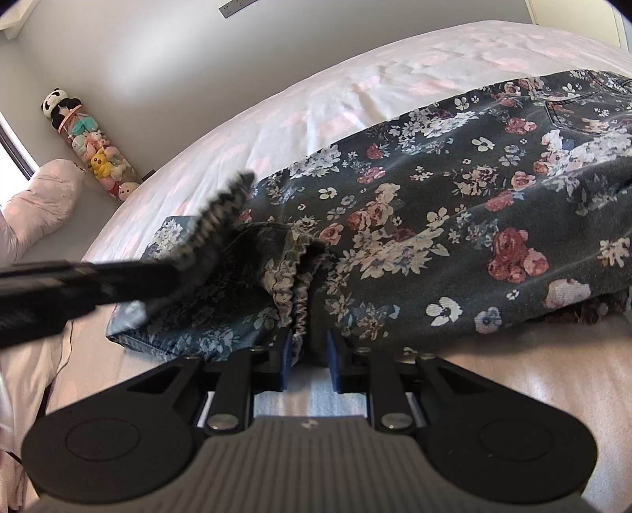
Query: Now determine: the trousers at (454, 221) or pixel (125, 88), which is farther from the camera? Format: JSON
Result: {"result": "pixel (125, 88)"}
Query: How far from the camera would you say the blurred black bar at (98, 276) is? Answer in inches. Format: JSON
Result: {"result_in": 5.2}
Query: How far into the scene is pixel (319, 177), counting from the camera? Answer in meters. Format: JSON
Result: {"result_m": 0.275}
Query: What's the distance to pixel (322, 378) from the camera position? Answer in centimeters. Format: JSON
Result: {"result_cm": 14.8}
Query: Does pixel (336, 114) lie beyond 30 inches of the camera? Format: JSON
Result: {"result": false}
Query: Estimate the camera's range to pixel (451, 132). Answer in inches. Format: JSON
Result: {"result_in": 8.4}
